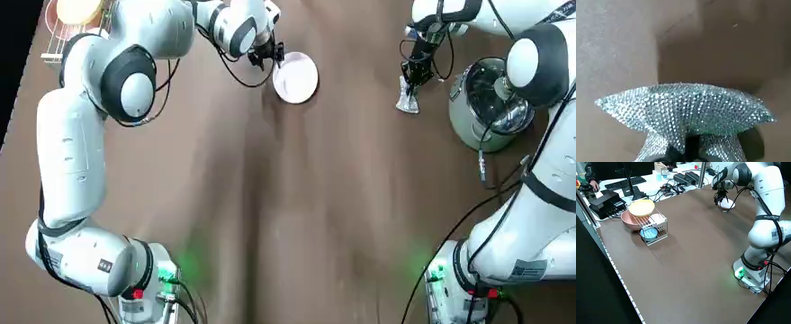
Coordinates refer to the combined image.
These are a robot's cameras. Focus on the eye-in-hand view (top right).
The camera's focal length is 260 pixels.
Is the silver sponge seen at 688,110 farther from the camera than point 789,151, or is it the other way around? Point 789,151
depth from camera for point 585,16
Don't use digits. One hundred thirty-eight millimetres
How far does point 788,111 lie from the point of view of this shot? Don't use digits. One hundred sixty-two millimetres
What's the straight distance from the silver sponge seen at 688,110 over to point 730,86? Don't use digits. Thirty-six millimetres
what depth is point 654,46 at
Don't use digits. One hundred forty-four millimetres
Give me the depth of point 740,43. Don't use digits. One hundred thirty-five millimetres
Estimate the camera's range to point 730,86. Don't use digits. One hundred fifty-five millimetres
